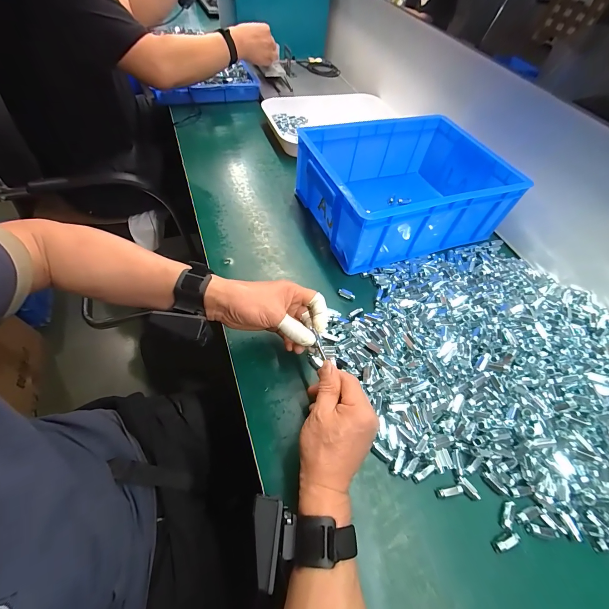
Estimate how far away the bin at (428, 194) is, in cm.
58.1
